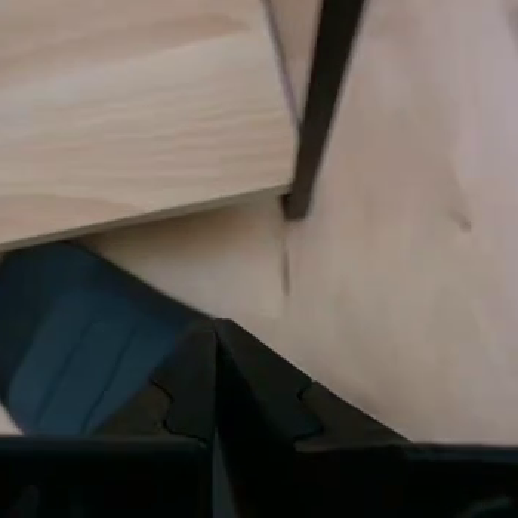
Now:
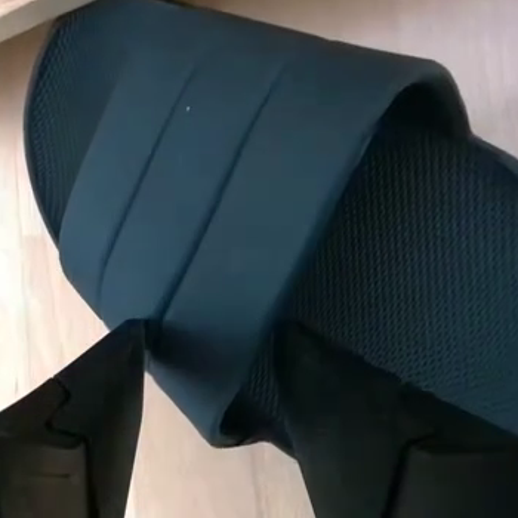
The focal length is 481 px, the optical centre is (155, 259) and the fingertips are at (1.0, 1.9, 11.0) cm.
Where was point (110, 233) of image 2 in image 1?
[44, 392]
